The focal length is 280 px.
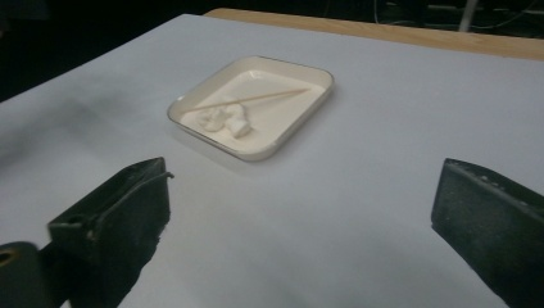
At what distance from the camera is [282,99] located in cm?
31.9

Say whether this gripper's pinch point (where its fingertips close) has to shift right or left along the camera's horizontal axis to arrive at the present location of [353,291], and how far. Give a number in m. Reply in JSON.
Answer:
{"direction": "right", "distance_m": 0.040}

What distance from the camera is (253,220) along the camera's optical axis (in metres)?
0.215

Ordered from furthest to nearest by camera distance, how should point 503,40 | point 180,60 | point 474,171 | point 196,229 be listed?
point 180,60 → point 503,40 → point 196,229 → point 474,171

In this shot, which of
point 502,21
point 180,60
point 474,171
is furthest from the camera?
point 502,21

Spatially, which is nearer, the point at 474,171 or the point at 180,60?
the point at 474,171

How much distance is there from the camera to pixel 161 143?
303mm

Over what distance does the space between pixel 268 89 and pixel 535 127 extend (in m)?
0.255

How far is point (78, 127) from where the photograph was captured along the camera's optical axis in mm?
356

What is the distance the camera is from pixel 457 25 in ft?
5.238

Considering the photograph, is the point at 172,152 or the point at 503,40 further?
the point at 503,40

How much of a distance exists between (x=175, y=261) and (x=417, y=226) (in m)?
0.172

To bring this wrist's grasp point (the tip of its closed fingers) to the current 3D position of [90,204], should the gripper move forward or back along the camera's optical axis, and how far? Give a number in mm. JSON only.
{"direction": "back", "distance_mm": 52}

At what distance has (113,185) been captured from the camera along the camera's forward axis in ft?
0.223

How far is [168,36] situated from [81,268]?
0.570 metres

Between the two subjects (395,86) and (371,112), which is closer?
(371,112)

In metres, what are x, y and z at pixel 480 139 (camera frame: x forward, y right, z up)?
(0.232, 0.175, 0.012)

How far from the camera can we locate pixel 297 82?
0.338 meters

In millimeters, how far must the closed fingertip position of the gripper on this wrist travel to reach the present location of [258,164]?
144

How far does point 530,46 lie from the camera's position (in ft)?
1.101

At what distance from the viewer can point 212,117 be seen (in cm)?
29.9

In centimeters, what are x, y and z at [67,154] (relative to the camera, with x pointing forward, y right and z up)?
(32.0, -23.6, -0.1)

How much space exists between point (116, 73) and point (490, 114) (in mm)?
510

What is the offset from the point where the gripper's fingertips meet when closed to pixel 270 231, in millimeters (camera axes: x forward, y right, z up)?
(93, -10, -51)

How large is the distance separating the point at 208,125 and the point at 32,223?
18.3 cm

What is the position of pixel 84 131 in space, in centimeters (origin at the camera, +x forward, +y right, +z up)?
(34.8, -23.5, 2.8)

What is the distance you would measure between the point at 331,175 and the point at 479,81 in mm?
194
